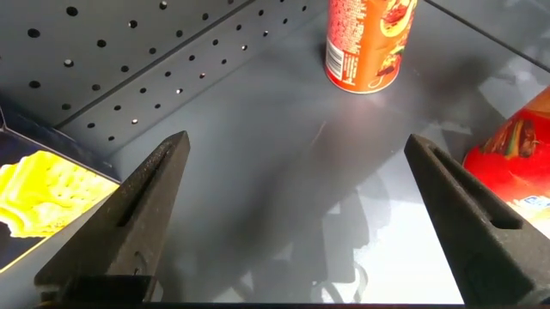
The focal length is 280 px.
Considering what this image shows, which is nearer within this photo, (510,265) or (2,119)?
(510,265)

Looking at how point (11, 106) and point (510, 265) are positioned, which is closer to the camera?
point (510, 265)

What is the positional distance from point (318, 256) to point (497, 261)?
0.127 metres

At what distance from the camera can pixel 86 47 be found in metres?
0.174

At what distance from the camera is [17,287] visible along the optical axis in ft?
0.662

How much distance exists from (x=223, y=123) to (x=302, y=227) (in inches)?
4.26

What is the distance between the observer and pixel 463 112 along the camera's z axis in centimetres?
21.7

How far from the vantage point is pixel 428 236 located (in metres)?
0.186

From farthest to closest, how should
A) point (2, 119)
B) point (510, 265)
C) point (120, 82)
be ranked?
1. point (120, 82)
2. point (2, 119)
3. point (510, 265)

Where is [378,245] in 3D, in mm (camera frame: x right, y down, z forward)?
(67, 58, 187)

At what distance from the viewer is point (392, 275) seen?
179 millimetres

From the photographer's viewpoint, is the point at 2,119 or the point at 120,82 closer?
the point at 2,119

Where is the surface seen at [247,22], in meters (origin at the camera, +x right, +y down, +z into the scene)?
(-0.025, -0.116, 0.239)

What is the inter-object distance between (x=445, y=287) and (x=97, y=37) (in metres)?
0.266

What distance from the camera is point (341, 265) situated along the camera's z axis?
185 mm

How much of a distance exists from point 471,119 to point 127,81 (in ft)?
0.852

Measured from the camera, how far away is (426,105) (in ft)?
0.731

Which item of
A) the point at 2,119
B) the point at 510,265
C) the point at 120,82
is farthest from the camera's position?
the point at 120,82

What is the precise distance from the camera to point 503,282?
69 millimetres

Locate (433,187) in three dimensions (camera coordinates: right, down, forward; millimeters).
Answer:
(56, 10, 102)

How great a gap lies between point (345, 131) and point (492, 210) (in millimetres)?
145

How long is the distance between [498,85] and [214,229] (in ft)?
0.807

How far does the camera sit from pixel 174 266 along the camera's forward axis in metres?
0.197
